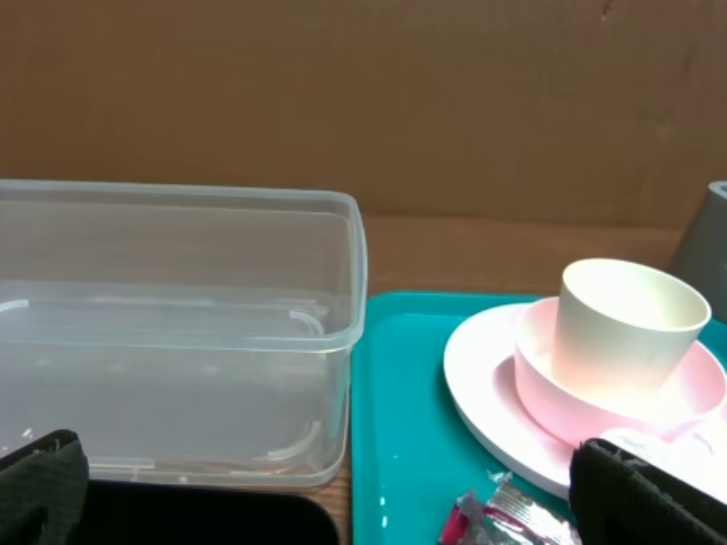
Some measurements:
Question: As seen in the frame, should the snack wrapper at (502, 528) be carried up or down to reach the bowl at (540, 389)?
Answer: up

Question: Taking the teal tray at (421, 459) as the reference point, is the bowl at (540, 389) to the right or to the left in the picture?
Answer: right

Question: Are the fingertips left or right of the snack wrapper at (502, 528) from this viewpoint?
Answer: left

